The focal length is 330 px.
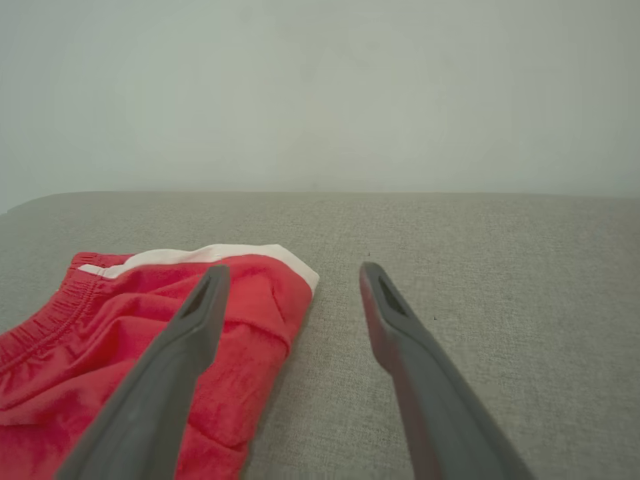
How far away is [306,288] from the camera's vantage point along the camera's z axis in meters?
0.205

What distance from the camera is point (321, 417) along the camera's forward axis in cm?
16.0

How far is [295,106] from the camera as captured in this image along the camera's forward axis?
0.475 metres

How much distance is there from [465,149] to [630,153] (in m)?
0.190

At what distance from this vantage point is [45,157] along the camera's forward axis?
63.5 centimetres

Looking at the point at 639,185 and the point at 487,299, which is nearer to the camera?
the point at 487,299

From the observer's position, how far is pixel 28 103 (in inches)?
22.64

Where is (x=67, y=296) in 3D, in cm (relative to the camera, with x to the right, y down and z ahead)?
(-16.0, 3.5, 19.5)

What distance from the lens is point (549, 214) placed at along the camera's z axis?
0.285m

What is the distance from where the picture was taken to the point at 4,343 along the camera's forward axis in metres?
0.161

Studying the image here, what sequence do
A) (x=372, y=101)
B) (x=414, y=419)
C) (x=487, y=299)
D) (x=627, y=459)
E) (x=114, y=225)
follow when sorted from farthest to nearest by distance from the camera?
1. (x=372, y=101)
2. (x=114, y=225)
3. (x=487, y=299)
4. (x=627, y=459)
5. (x=414, y=419)

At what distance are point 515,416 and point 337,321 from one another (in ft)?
0.346

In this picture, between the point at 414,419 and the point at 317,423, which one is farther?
the point at 317,423

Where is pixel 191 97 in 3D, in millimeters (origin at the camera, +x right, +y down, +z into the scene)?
(-195, -217, 501)

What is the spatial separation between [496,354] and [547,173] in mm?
367

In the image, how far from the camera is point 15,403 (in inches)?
5.71

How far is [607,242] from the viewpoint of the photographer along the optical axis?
0.799 feet

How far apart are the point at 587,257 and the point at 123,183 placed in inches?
27.75

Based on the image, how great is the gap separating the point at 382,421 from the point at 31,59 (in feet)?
2.444

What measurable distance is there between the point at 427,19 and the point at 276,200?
10.48 inches

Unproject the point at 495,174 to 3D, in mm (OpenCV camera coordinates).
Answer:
(240, -90, 460)

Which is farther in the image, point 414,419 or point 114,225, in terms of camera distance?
point 114,225

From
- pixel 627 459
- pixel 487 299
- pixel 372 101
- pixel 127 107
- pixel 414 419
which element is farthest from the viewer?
pixel 127 107
